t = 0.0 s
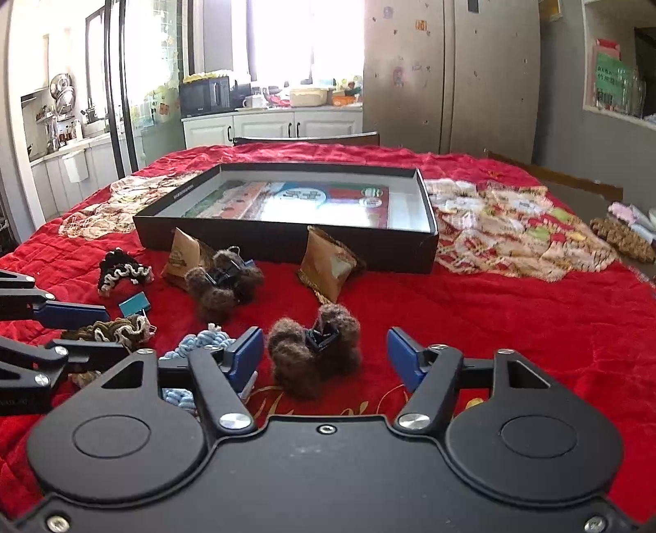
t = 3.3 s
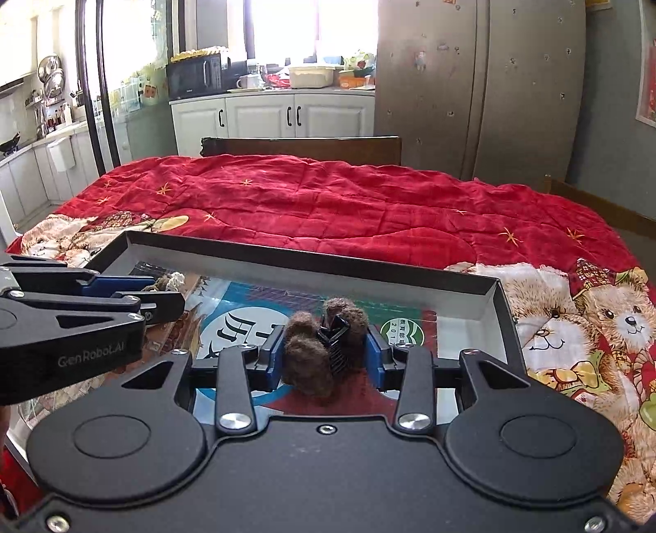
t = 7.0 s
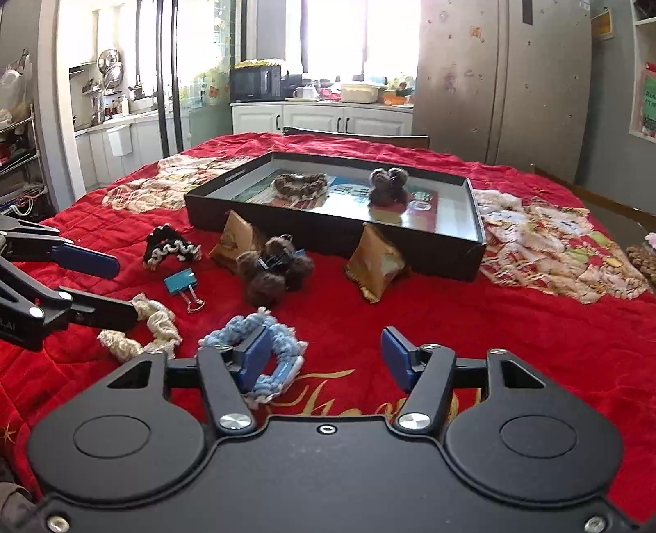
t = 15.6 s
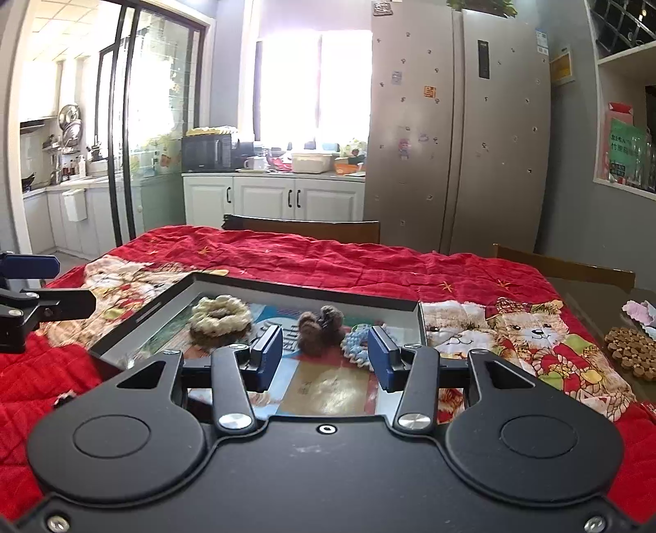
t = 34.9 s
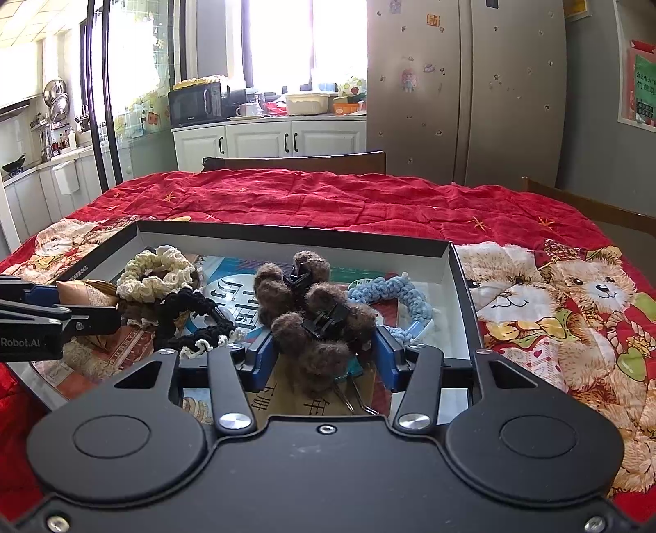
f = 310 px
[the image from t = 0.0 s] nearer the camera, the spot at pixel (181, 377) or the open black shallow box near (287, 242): The spot at pixel (181, 377)
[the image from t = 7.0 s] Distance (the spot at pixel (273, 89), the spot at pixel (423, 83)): 1.112 m
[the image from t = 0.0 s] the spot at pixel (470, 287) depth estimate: 0.241 m
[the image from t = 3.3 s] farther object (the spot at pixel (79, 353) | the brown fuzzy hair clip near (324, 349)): The brown fuzzy hair clip near (324, 349)
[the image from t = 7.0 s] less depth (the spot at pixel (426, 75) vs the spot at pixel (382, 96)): The spot at pixel (426, 75)
